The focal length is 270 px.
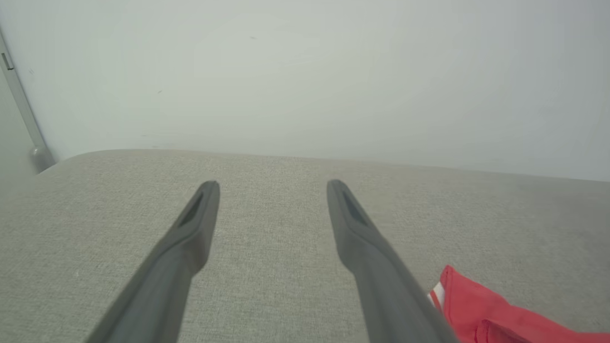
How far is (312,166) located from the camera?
0.423 metres

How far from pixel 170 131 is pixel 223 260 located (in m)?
0.505

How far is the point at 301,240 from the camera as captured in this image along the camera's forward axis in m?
0.274

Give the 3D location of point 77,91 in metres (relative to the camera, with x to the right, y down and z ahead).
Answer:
(-0.538, -0.191, 0.591)

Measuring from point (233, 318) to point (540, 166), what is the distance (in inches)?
31.13

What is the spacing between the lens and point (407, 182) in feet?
1.314

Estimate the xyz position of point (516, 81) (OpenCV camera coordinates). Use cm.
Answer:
(43.6, -18.6, 58.1)

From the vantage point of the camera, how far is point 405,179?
16.01 inches

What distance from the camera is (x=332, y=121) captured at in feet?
2.040

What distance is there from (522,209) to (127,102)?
0.763 metres

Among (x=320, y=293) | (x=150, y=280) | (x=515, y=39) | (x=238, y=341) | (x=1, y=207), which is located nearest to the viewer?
(x=150, y=280)

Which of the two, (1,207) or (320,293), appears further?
(1,207)

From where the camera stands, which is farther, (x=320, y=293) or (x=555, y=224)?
(x=555, y=224)

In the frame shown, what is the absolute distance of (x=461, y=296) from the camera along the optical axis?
207mm

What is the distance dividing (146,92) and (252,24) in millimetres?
287

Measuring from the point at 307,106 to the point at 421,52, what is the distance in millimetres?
249

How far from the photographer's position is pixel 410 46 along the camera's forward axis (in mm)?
545

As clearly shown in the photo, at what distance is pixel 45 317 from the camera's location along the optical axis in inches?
7.20

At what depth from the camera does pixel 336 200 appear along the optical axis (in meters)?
0.094

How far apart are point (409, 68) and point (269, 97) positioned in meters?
0.292

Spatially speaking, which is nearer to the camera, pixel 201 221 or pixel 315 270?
pixel 201 221

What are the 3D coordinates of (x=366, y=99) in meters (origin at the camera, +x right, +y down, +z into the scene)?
(0.130, -0.156, 0.597)

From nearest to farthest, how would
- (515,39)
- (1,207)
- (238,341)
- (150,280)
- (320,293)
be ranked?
1. (150,280)
2. (238,341)
3. (320,293)
4. (1,207)
5. (515,39)
